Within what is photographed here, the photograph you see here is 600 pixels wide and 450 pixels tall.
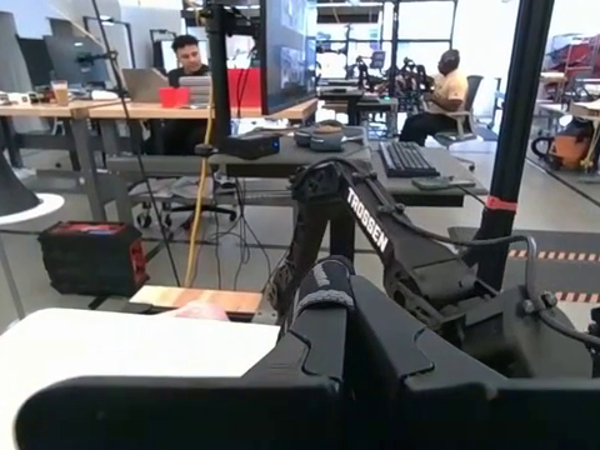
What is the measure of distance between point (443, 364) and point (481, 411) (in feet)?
0.072

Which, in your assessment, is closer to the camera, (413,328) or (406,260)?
(413,328)

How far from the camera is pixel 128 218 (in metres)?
2.800

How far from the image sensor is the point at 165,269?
2.574 metres

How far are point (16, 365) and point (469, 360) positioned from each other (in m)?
0.601

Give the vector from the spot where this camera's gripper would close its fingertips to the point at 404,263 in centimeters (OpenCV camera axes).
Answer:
(8.8, 1.7, 28.1)

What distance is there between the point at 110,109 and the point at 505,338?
2.617m

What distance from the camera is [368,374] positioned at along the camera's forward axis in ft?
0.260

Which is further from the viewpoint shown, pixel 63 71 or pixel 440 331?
pixel 63 71

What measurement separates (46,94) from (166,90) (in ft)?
3.066

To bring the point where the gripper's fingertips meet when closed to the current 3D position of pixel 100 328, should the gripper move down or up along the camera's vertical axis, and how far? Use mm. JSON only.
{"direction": "down", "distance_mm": 114}

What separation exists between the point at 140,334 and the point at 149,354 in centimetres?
2.8

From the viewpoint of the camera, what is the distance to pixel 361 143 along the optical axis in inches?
48.70

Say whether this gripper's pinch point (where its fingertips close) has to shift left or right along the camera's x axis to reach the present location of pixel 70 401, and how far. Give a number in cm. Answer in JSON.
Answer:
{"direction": "left", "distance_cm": 3.3}

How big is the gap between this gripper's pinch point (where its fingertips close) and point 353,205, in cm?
38.7

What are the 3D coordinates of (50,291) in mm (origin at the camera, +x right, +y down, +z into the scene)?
(-1474, 397, 2412)

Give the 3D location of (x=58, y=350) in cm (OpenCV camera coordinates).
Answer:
(-31.1, 16.2, 52.3)

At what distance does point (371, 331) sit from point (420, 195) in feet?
3.547

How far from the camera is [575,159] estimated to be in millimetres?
4027

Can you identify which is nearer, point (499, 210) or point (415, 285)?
point (415, 285)

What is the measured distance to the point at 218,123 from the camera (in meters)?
1.096

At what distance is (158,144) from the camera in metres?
2.638

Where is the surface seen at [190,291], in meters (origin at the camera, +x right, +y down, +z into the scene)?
(-0.267, 0.164, 0.997)

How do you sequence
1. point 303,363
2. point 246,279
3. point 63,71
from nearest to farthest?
point 303,363 → point 246,279 → point 63,71

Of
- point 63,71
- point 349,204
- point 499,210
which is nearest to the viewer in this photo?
point 349,204

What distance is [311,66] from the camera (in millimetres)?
1342

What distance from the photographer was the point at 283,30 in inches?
39.84
